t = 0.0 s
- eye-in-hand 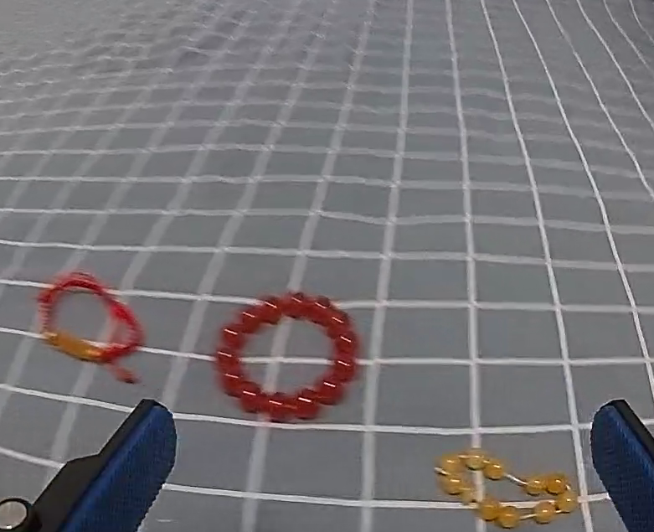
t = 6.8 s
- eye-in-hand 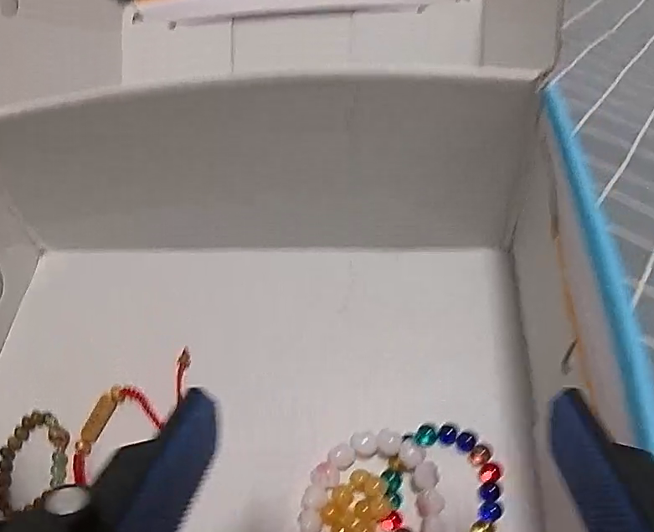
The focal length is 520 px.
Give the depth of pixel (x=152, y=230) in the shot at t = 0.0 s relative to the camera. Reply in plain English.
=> Somewhere near 33.1 cm.
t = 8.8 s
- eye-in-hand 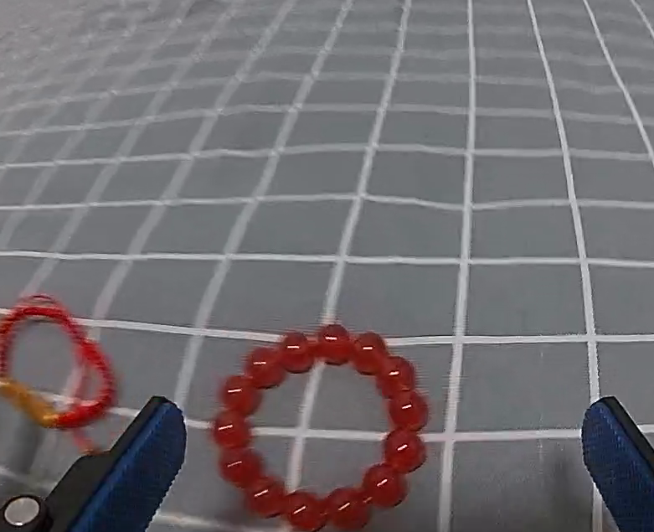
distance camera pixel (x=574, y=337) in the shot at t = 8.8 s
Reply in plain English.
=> Maybe 17.5 cm.
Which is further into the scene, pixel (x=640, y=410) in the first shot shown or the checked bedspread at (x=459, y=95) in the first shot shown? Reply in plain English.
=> Looks like the checked bedspread at (x=459, y=95) in the first shot shown.
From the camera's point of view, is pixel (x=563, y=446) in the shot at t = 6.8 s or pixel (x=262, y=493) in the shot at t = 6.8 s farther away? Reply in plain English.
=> Pixel (x=262, y=493) in the shot at t = 6.8 s is deeper.
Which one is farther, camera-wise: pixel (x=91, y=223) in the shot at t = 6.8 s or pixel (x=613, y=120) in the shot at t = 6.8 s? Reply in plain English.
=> Probably pixel (x=613, y=120) in the shot at t = 6.8 s.
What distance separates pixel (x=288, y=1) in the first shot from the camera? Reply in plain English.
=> Around 61.7 cm.
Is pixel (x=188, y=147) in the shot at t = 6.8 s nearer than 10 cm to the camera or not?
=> No.
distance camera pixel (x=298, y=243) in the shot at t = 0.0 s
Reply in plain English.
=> The depth is 31.7 cm.
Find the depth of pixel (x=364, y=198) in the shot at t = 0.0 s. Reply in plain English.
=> Around 34.8 cm.
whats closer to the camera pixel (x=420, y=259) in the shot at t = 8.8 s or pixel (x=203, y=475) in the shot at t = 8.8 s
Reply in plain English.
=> It's pixel (x=203, y=475) in the shot at t = 8.8 s.
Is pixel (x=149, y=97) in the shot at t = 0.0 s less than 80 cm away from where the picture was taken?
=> Yes.
